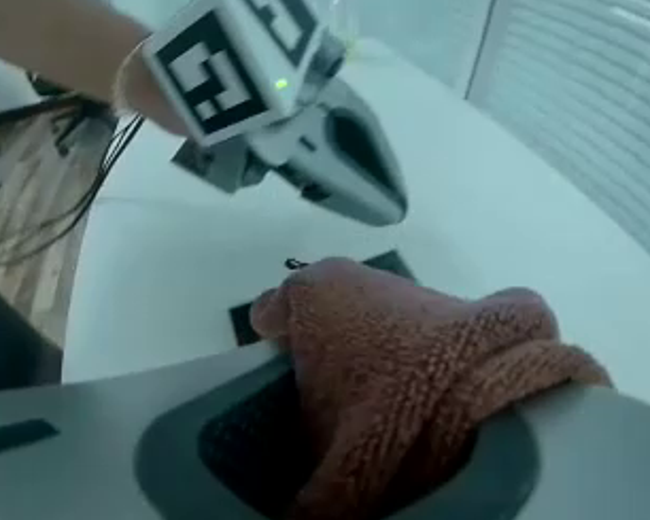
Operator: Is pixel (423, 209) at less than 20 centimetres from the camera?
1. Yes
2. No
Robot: 2
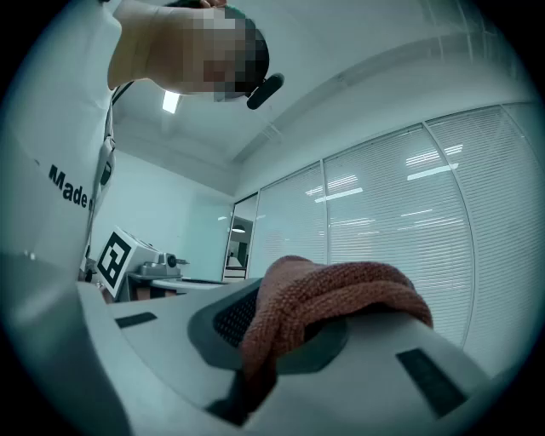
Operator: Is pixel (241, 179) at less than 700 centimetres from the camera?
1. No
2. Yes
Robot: 2
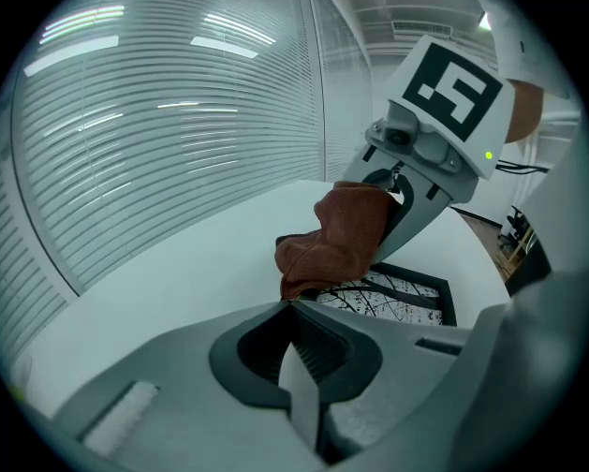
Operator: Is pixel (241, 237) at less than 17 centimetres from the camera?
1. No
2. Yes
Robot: 1
